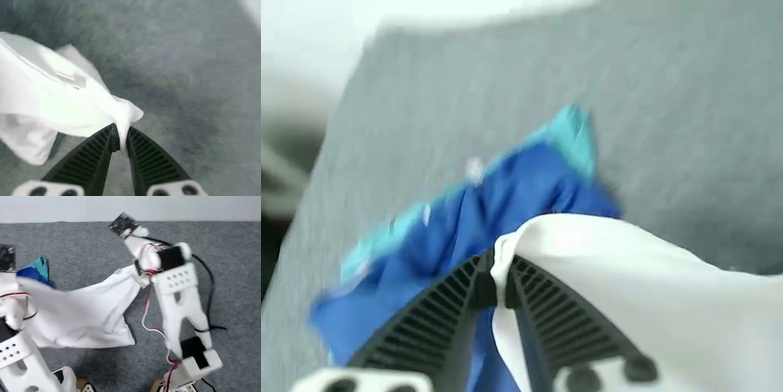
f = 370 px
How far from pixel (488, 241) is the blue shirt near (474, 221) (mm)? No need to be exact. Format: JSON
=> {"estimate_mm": 17}
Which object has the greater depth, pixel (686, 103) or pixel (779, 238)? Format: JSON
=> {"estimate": "pixel (686, 103)"}
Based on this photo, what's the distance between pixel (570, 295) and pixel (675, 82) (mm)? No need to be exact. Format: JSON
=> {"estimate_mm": 321}
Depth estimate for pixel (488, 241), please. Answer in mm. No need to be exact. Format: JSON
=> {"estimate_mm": 263}
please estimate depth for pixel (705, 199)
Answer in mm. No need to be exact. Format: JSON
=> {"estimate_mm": 306}
